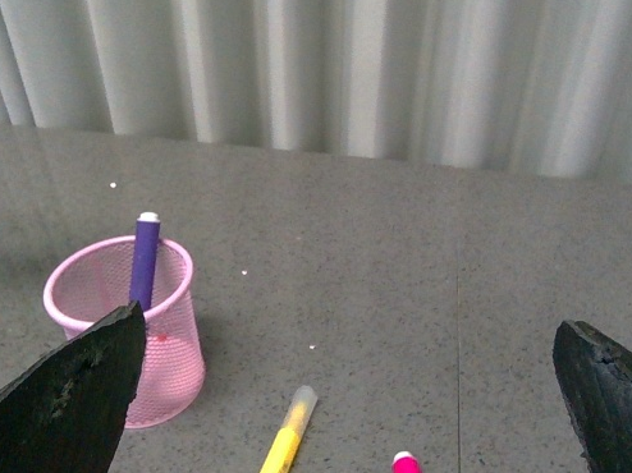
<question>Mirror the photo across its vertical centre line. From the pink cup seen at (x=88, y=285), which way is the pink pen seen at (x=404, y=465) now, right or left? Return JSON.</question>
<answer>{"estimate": "left"}</answer>
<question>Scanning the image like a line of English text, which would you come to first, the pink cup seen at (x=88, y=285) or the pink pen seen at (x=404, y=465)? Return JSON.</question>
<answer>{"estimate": "the pink cup"}</answer>
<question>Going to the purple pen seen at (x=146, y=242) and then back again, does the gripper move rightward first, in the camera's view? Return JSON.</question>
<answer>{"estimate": "no"}</answer>
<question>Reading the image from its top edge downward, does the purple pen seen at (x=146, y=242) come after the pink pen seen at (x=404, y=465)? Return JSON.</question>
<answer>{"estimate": "no"}</answer>
